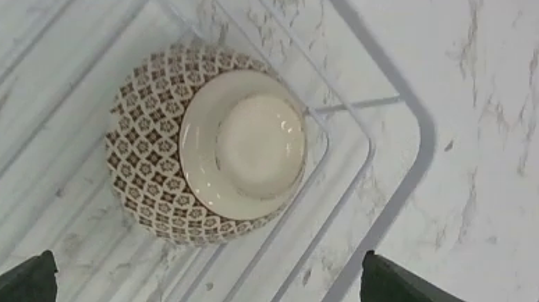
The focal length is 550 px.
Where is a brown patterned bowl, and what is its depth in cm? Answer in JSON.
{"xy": [152, 159], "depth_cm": 26.1}
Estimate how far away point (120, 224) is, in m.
0.323
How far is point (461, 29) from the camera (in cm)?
44.5
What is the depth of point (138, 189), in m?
0.275
